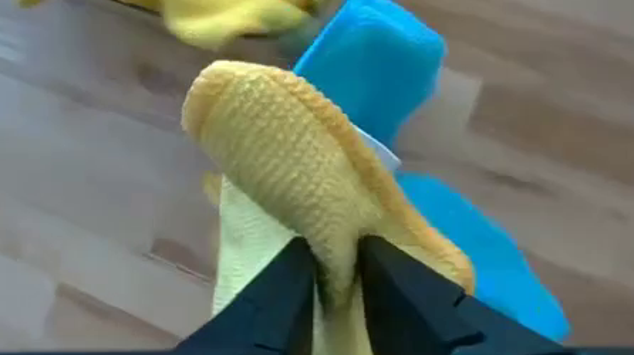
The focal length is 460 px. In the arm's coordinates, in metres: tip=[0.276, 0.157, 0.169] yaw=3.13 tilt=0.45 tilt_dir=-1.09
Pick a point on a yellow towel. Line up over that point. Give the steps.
Yellow towel: pixel (304, 190)
Going straight down, the gripper lands at: (342, 255)
Gap right in the picture ≈ -0.006 m
Gap up in the picture ≈ 0.016 m
Picture right, in the arm's axes = (cos(yaw), sin(yaw)) = (cos(3.13), sin(3.13)) = (-1.000, 0.012)
Picture up, in the arm's axes = (-sin(yaw), cos(yaw)) = (-0.012, -1.000)
Move = gap right × picture right + gap up × picture up = -0.006 × (-1.000, 0.012) + 0.016 × (-0.012, -1.000) = (0.006, -0.016) m
New position = tip + move = (0.276, 0.157) + (0.006, -0.016) = (0.282, 0.141) m
Length of the move = √(0.006² + (-0.016)²) = 0.017 m
Lined up to begin with (within 0.02 m)? 0.017 < 0.02, so yes
